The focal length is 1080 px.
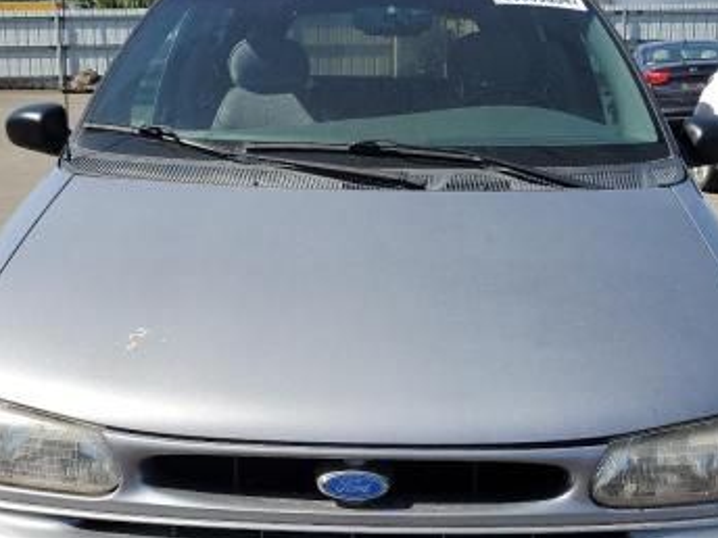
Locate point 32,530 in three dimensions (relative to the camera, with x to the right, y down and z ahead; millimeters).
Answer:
(-639, 512, 2090)

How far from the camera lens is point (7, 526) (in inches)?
82.8

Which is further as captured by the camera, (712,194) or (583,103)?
(712,194)

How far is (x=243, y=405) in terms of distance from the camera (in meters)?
2.04

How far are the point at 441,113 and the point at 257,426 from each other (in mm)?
1552

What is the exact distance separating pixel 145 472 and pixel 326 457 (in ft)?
1.19

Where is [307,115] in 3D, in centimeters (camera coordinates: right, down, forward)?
(-15, -46, 329)

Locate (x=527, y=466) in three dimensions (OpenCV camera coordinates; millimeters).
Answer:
(325, 382, 2071)

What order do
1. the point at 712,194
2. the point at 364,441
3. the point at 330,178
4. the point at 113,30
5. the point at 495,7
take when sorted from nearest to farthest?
1. the point at 364,441
2. the point at 330,178
3. the point at 495,7
4. the point at 712,194
5. the point at 113,30

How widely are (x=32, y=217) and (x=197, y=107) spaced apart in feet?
2.44

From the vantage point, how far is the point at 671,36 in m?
25.3

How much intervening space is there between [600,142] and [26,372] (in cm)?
182

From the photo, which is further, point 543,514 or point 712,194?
point 712,194

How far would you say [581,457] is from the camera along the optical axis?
2.04 m

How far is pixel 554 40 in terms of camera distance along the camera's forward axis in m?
3.61

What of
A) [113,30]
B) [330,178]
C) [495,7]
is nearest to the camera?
[330,178]

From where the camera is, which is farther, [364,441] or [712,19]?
[712,19]

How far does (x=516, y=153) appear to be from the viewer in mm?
3082

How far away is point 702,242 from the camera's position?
2.67 metres

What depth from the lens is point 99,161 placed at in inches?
122

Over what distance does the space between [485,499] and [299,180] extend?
1.17 metres

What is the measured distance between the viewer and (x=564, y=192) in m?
2.89

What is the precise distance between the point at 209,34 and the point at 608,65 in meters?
1.30
